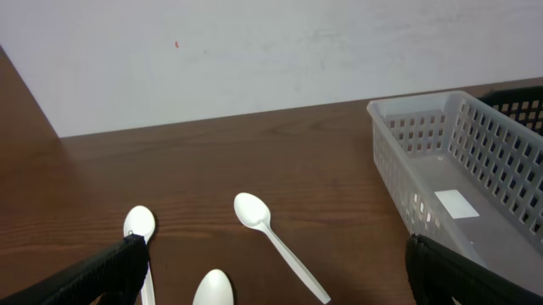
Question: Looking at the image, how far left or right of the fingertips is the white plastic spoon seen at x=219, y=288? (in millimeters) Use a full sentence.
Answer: Measured sideways from the fingers, the position of the white plastic spoon seen at x=219, y=288 is 50 mm left.

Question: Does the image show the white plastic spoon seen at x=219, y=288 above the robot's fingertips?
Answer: No.

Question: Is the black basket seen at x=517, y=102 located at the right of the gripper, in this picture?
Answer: yes

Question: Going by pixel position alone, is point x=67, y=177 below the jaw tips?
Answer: No.

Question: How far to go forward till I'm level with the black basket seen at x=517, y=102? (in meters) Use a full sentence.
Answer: Along the gripper's pointing direction, the black basket seen at x=517, y=102 lies ahead of the fingertips by 0.270 m.

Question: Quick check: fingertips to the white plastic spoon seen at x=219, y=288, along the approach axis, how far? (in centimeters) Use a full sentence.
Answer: The approach depth from the fingertips to the white plastic spoon seen at x=219, y=288 is about 10.4 cm.

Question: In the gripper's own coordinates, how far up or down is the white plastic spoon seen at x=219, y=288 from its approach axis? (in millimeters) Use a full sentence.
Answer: The up/down move of the end effector in its own frame that lines it up with the white plastic spoon seen at x=219, y=288 is 155 mm down.

